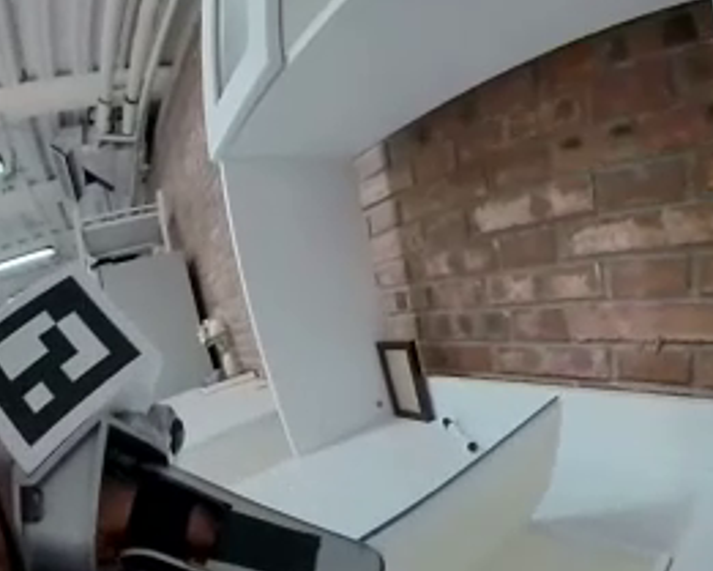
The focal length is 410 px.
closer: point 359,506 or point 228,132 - point 359,506
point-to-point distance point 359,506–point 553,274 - 42.2cm
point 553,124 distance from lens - 53.8cm
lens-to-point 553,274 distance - 56.5cm
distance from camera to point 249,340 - 208.8cm
